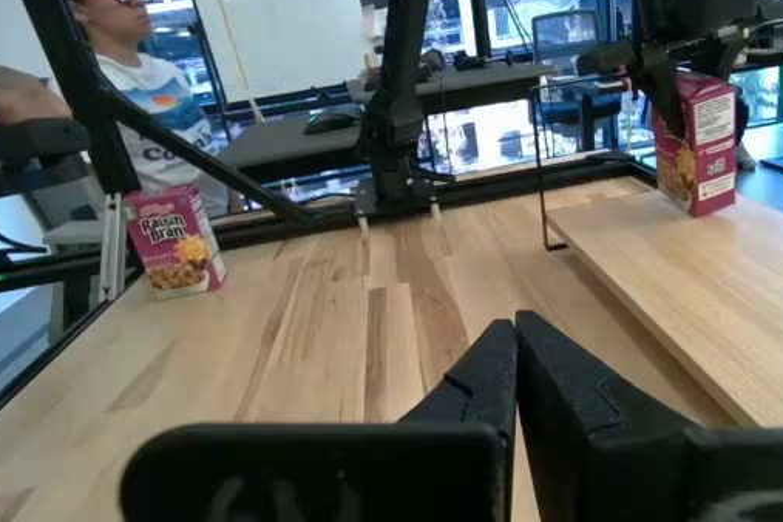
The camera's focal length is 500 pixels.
Prompt: Give me the range from the camera to the box located at [169, 227]. Give it in inches. Digits only.
Response: 22.3

Prompt: Teleop here, how wide is the box located at [169, 227] so I can set the jaws in inches? Digits only.
Response: 3.3

Prompt: Longest side of the box located at [169, 227] — how long in inches? Digits only.
Response: 4.8

